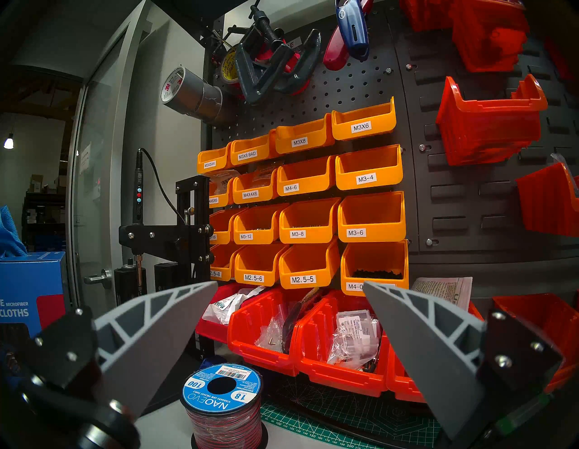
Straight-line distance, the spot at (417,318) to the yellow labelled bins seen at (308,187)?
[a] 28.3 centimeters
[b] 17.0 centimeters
[a]
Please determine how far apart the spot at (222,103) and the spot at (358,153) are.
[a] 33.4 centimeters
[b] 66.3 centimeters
[a]
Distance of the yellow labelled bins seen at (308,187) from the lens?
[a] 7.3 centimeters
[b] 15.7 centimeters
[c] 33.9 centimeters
[c]
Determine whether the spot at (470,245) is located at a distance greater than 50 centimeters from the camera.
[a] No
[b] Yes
[a]
